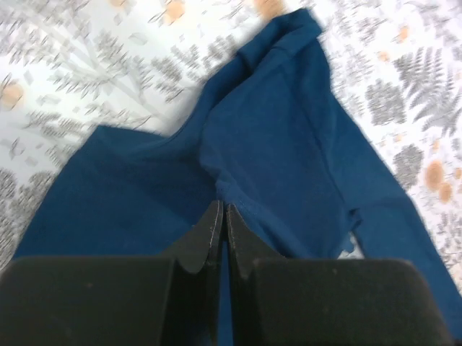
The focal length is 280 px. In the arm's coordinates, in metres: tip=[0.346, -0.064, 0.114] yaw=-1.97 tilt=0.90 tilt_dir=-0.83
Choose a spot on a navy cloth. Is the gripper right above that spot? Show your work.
Navy cloth: pixel (268, 144)
Going straight down, the gripper lands at: (175, 190)
Offset right in the picture ≈ 0.088 m
Offset up in the picture ≈ 0.037 m
Picture right, in the arm's axes = (cos(yaw), sin(yaw)) = (cos(-1.97), sin(-1.97)) = (-0.389, -0.921)
Picture up, in the arm's axes = (-sin(yaw), cos(yaw)) = (0.921, -0.389)
Move = offset right · picture right + offset up · picture up = 0.088 · (-0.389, -0.921) + 0.037 · (0.921, -0.389) = (0.000, -0.095) m
Goal = tip + move = (0.346, -0.064) + (0.000, -0.095) = (0.346, -0.159) m
Length of the move = √(0.000² + (-0.095)²) = 0.095 m
Lined up (within 0.02 m)? 0.095 ≥ 0.02, so no
